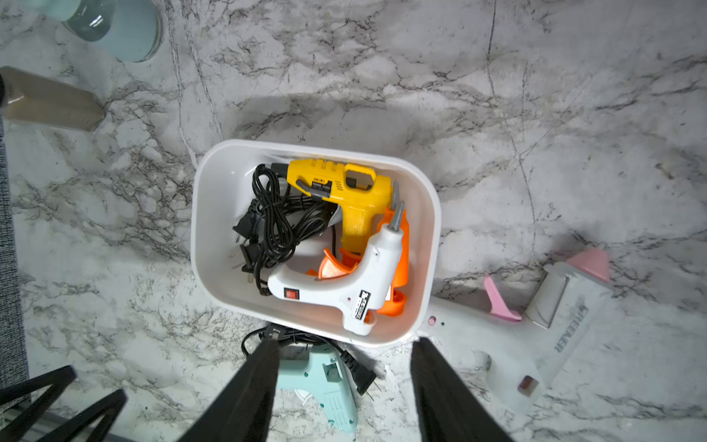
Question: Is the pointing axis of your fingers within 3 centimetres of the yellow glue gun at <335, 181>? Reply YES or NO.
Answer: YES.

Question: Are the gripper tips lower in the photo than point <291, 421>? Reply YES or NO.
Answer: NO.

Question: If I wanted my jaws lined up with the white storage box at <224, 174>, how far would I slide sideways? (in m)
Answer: 0.139 to the left

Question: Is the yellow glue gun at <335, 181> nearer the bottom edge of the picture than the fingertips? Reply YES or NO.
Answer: NO.

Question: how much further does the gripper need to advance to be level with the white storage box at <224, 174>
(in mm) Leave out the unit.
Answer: 207

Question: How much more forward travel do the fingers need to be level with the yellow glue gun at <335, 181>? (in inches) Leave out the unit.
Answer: 6.5

